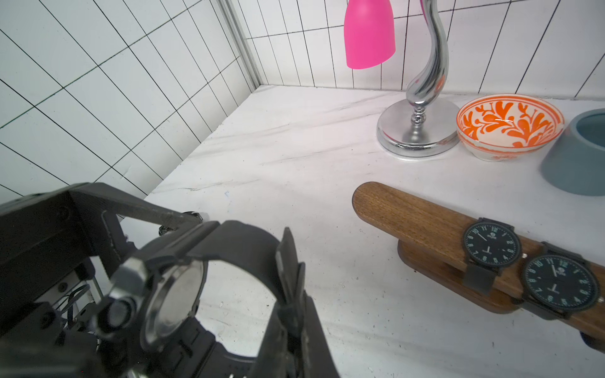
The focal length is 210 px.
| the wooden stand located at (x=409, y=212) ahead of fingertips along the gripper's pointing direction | 13.6 cm |
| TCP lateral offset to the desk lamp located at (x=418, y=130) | 19.8 cm to the right |
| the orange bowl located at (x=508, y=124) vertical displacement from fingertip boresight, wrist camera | 2.8 cm up |
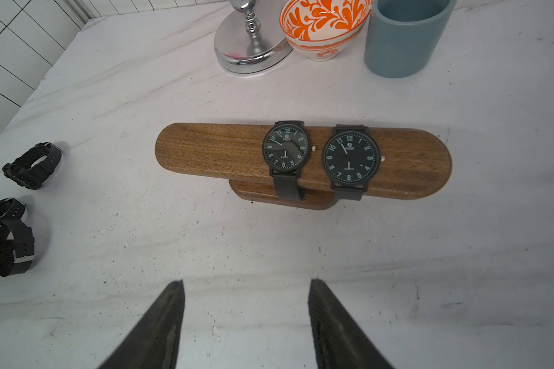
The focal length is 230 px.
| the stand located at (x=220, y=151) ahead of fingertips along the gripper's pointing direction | 14.0 cm |
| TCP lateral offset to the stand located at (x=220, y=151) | 2.5 cm to the left |
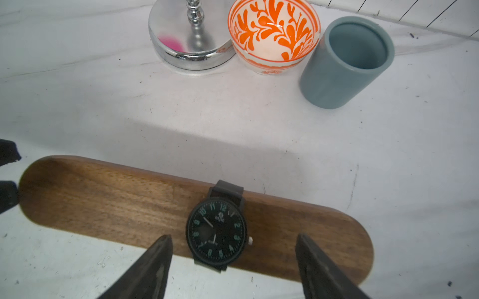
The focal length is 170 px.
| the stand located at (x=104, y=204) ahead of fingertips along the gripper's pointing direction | 2.9 cm |
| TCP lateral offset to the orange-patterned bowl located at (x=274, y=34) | 6.0 cm to the right |
